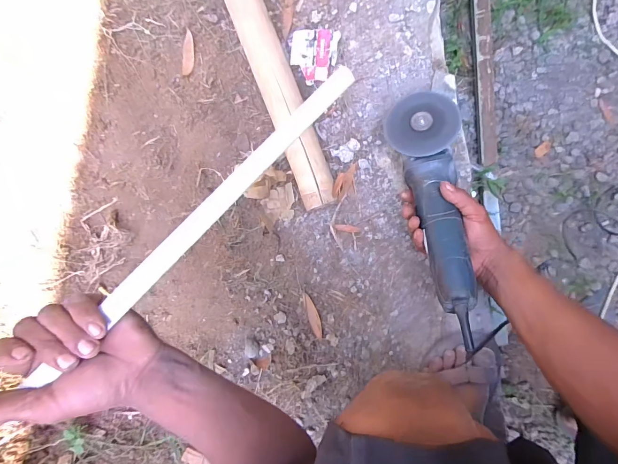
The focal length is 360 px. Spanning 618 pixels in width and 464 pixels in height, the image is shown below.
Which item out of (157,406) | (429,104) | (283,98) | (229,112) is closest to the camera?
(157,406)

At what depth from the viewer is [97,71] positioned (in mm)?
597

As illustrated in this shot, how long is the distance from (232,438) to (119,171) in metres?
0.46

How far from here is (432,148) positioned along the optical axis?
1.557 feet

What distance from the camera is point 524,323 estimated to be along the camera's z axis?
1.283 ft

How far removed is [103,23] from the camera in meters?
0.60

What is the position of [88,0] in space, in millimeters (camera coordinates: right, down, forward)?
(-383, -403, 666)

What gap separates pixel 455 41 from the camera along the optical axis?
96.0 centimetres

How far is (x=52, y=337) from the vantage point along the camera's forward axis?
0.29 m

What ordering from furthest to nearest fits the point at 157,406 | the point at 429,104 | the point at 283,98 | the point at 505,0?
the point at 505,0 → the point at 283,98 → the point at 429,104 → the point at 157,406

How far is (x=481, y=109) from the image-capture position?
913 mm

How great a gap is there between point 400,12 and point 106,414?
0.80m

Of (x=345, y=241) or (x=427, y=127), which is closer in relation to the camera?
(x=427, y=127)

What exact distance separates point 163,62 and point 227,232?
301 mm

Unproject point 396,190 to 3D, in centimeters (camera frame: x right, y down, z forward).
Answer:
(13.8, -6.4, 55.5)

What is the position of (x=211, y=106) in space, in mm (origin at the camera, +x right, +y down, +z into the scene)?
(-154, -199, 590)

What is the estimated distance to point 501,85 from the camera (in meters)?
0.94

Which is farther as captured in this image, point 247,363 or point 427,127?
point 247,363

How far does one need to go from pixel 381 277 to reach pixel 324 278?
0.09m

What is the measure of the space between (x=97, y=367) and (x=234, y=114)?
427mm

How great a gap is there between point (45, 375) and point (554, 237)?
42.03 inches

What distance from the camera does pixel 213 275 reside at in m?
0.61
